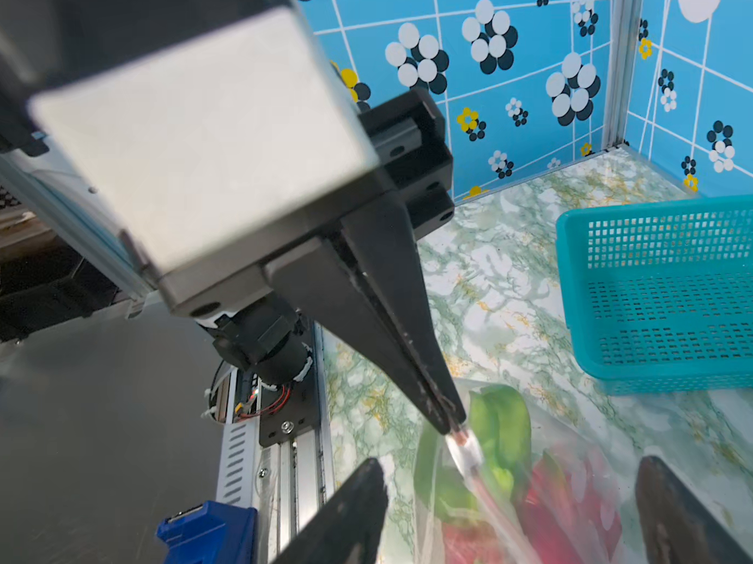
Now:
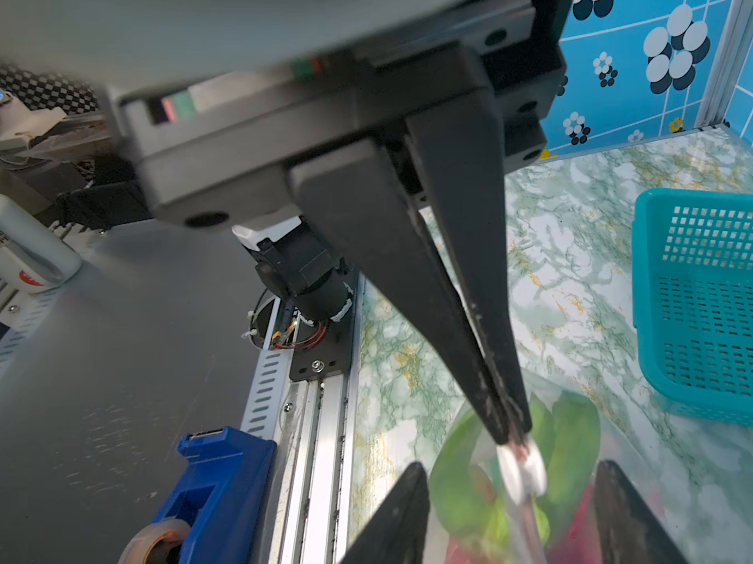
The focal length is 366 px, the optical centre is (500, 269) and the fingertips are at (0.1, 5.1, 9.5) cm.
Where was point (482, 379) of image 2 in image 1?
[421, 386]
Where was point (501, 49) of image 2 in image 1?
[402, 155]
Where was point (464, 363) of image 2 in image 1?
[405, 377]
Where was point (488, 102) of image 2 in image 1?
[395, 198]
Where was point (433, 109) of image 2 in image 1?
[358, 210]
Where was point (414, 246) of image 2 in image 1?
[357, 301]
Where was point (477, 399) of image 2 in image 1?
[420, 403]
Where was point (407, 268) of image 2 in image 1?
[355, 317]
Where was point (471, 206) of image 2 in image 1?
[393, 268]
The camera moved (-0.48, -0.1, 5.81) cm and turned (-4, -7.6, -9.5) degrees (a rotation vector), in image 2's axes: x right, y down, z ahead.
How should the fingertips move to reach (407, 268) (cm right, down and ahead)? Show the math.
Match in image 1: (355, 317)
Lens distortion: small
Corrected for the turn = (355, 317) rotated by (4, 7.6, 9.5) degrees = (405, 270)
Parallax in x = 405 - 407 = -2 px, too small to triangulate
Depth ≈ 8.4 cm
Right of the camera = (x - centre x) · depth / focal length = (407 - 500) · 8.4 / 366 = -2.1 cm
Down from the camera = (y - centre y) · depth / focal length = (268 - 269) · 8.4 / 366 = 0.0 cm
Offset = (right, down, depth) - fingertips = (-2.1, 0.0, 8.4) - (0.1, 5.1, 9.5) = (-2.2, -5.1, -1.1) cm
Between the fingers? no
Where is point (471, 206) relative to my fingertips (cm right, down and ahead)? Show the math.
Match in image 1: (393, 268)
Lens distortion: small, but non-square pixels can throw off triangulation
Depth ≈ 8.4 cm
Right of the camera = (x - centre x) · depth / focal length = (471 - 500) · 8.4 / 366 = -0.7 cm
Down from the camera = (y - centre y) · depth / focal length = (206 - 269) · 8.4 / 366 = -1.4 cm
Offset = (right, down, depth) - fingertips = (-0.7, -1.4, 8.4) - (0.1, 5.1, 9.5) = (-0.8, -6.5, -1.1) cm
Between the fingers? no
